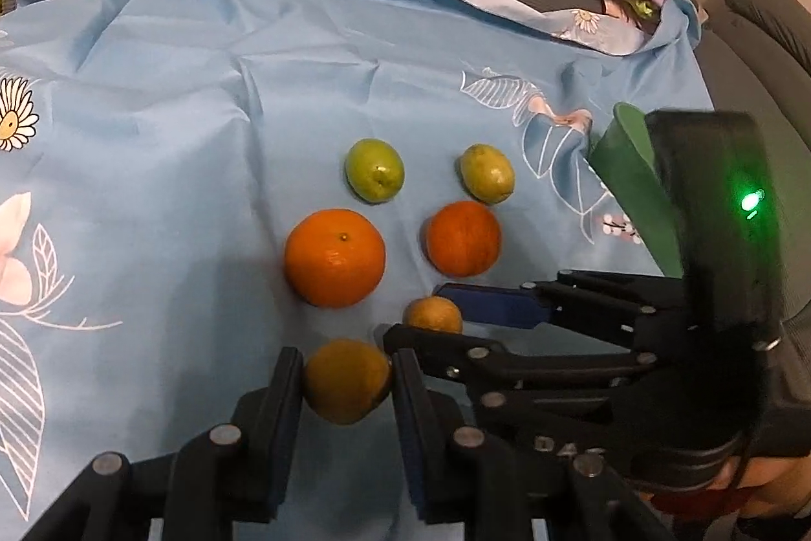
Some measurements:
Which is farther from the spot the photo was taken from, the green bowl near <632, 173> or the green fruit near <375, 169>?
the green bowl
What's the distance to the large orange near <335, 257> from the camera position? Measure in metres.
approximately 0.163 metres
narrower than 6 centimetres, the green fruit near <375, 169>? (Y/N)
Y
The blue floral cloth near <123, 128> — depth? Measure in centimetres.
approximately 19.4 centimetres
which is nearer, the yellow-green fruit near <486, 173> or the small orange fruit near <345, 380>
the small orange fruit
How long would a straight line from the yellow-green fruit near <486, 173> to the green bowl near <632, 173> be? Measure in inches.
approximately 5.2 inches
